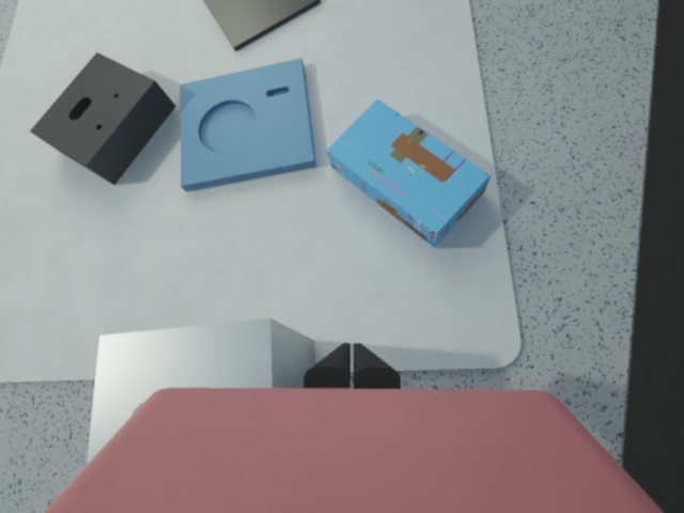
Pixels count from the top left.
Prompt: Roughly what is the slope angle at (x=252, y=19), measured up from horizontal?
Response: 0 deg.

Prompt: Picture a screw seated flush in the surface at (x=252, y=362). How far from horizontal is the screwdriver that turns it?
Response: 90 deg.

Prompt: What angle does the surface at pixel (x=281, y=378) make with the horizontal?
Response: 90 deg.

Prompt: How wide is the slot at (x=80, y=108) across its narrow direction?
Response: 1 cm.

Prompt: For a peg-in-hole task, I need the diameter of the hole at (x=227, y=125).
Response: 5 cm.

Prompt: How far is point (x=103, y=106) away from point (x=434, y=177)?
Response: 25 cm.

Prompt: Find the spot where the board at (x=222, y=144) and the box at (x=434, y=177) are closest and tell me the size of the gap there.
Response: 1 cm.

